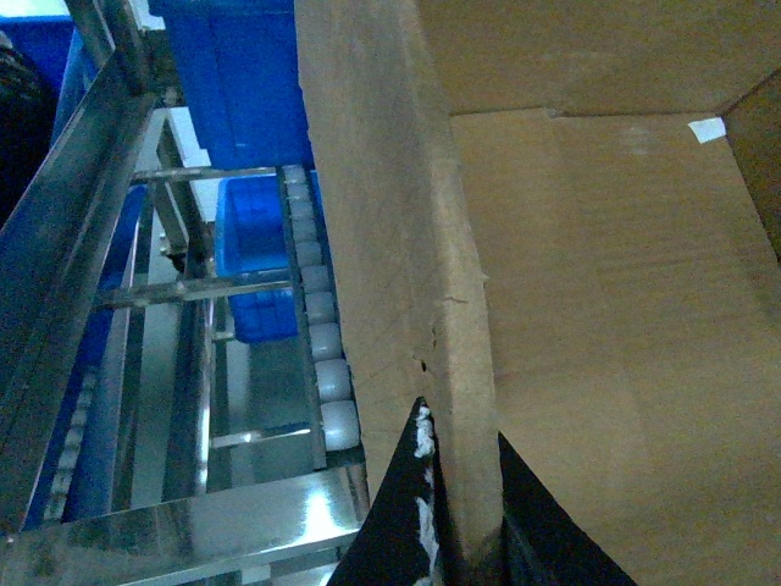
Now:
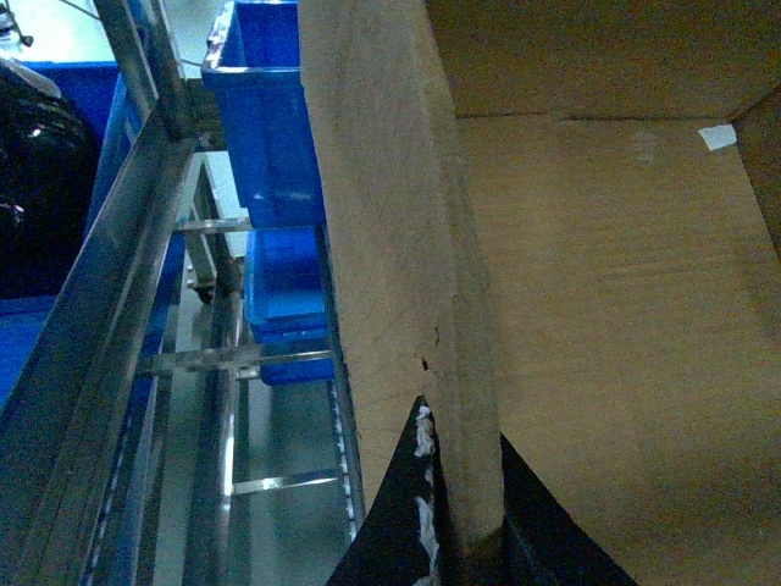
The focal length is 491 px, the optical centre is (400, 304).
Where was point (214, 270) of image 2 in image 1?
[186, 234]
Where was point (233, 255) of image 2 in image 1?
[205, 220]
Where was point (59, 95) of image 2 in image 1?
[10, 47]
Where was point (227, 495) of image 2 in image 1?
[204, 445]
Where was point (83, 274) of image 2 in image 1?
[37, 204]
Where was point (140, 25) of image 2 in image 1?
out of view
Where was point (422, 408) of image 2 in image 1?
on the gripper
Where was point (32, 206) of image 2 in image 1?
out of view
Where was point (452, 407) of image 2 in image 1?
on the gripper
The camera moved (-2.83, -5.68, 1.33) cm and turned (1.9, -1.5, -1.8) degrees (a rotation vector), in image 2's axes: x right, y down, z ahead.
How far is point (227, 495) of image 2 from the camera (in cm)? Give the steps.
Same point in image 1: (204, 445)
Lens distortion: small
With the camera's turn undone = (204, 445) rotated by (-1.9, 1.5, 1.8) degrees = (212, 455)
Parallax in y = 455 - 495 = -40 px
Pixels from centre = 455 - 304 = 151 px
Depth = (focal length × move down - pixels from centre × move ahead) / parallax = (491 × (-5.68) - 151 × 1.33) / (-40) = (-2788.88 - 200.83) / (-40) = -2989.71 / (-40) = 74.7 cm
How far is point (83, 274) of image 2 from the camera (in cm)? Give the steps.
Same point in image 1: (37, 204)
Lens distortion: small
With the camera's turn undone = (37, 204) rotated by (-1.9, 1.5, 1.8) degrees = (62, 212)
Parallax in y = 212 - 274 = -62 px
Pixels from centre = 212 - 304 = -92 px
Depth = (focal length × move down - pixels from centre × move ahead) / parallax = (491 × (-5.68) - (-92) × 1.33) / (-62) = (-2788.88 - (-122.36)) / (-62) = -2666.52 / (-62) = 43.0 cm
